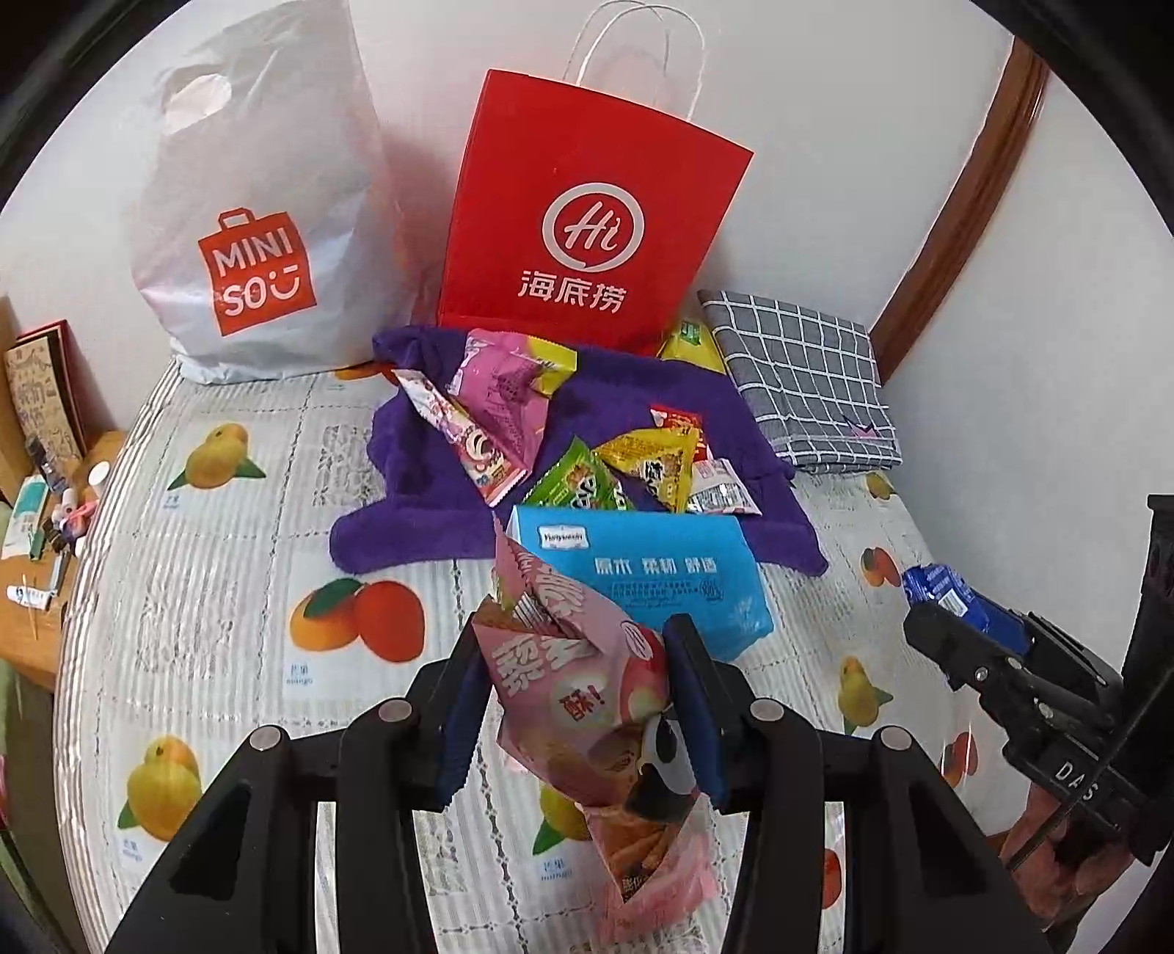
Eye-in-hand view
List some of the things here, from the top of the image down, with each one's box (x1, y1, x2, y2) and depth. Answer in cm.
red paper bag: [439, 70, 752, 354]; 30.4 cm
gray checkered cloth: [699, 291, 901, 473]; 51.4 cm
yellow snack packet: [657, 318, 726, 375]; 46.2 cm
purple towel: [330, 327, 828, 575]; 25.8 cm
yellow snack packet: [528, 335, 577, 397]; 31.0 cm
yellow snack packet: [594, 427, 701, 513]; 33.1 cm
green snack packet: [522, 437, 632, 510]; 28.4 cm
blue tissue pack: [507, 506, 774, 662]; 24.7 cm

